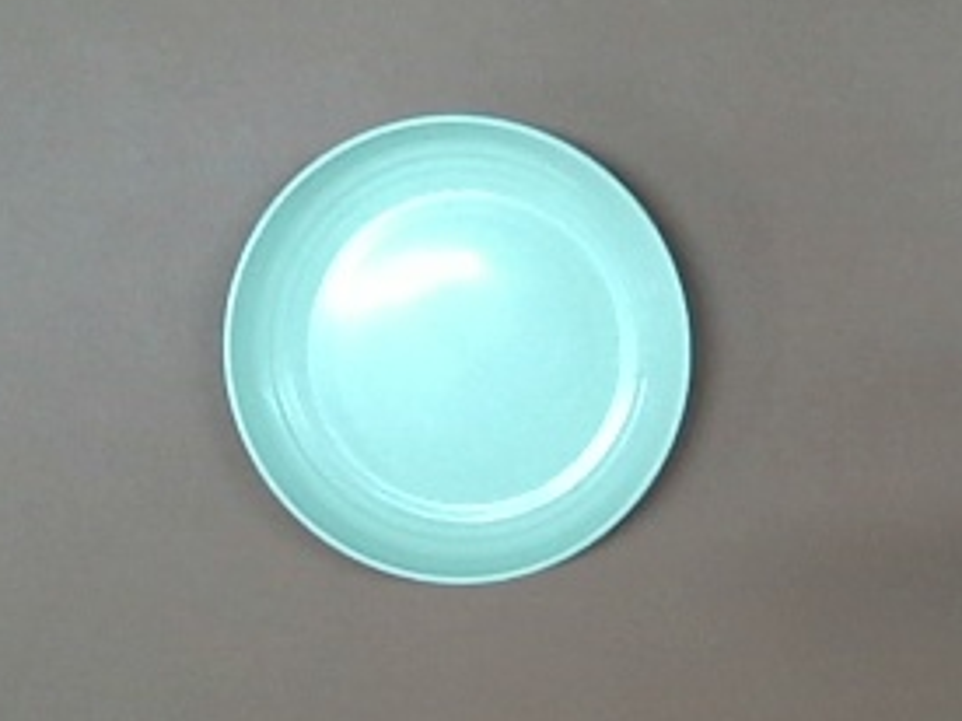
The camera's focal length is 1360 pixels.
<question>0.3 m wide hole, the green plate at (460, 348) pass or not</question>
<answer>yes</answer>
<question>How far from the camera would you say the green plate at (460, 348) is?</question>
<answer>60 cm</answer>
